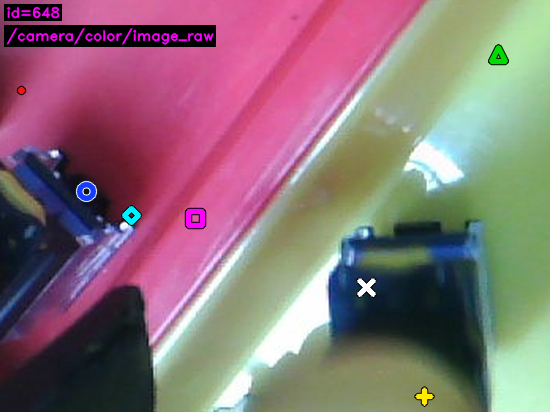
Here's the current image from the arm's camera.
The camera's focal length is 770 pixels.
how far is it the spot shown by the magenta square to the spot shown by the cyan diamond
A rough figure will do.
Roughly 4cm.
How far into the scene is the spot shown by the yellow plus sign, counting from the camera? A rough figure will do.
Somewhere near 11cm.
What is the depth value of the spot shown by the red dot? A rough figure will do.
20cm from the camera.
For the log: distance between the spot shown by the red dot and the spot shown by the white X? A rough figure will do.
That's roughly 11cm.
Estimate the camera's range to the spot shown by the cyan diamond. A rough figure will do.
The camera is 20cm from the spot shown by the cyan diamond.
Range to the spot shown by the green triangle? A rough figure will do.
About 17cm.
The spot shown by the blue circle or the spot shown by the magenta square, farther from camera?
The spot shown by the blue circle is deeper.
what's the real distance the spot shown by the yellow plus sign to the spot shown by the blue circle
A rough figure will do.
Approximately 11cm.
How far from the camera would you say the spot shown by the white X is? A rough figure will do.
14cm from the camera.
